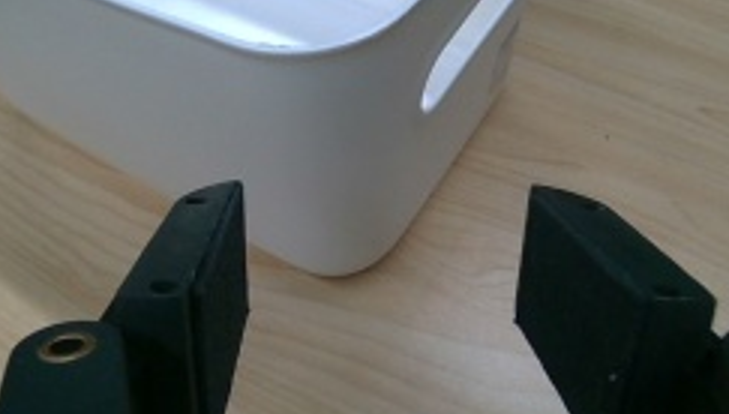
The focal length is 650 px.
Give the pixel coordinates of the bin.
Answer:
(298, 34)

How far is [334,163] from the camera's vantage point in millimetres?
213

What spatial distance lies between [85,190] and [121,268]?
0.175 feet

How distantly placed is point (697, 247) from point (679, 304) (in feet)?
0.83

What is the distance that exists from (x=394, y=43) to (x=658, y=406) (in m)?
0.12

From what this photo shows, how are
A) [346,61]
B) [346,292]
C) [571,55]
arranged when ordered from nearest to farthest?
[346,61] < [346,292] < [571,55]

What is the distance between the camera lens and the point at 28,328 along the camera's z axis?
0.947ft

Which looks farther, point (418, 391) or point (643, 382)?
point (418, 391)

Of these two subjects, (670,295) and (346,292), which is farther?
(346,292)

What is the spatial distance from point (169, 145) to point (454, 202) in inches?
5.37

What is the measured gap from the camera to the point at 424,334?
282mm

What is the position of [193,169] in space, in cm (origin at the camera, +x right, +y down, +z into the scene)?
(-6.9, -1.5, 26.1)

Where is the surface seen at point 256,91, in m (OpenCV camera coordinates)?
(-0.032, -0.033, 0.188)

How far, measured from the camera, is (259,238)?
279mm

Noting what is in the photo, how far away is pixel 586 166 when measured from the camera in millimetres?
324

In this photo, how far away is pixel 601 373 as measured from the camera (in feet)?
0.27

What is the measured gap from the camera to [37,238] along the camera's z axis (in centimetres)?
31.4

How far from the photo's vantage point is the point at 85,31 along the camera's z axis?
0.21 meters
